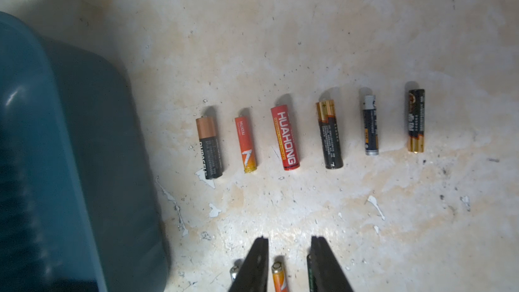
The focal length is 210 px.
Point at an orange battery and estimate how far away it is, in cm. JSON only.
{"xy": [247, 151], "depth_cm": 17.1}
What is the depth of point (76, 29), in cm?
19.7
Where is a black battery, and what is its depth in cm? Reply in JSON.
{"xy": [325, 106], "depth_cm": 15.7}
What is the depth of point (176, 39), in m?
0.18
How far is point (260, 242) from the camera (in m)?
0.09
